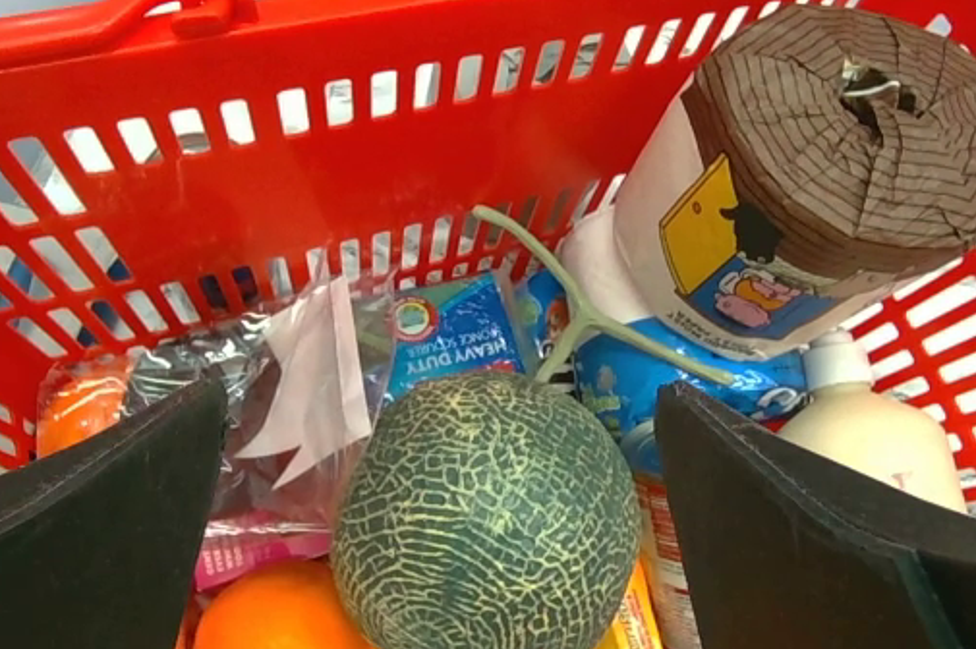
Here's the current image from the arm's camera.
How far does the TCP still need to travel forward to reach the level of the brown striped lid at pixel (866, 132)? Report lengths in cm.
Looks like 12.5 centimeters.

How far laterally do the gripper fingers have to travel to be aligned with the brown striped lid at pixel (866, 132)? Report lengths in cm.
Around 13.9 centimeters to the right.

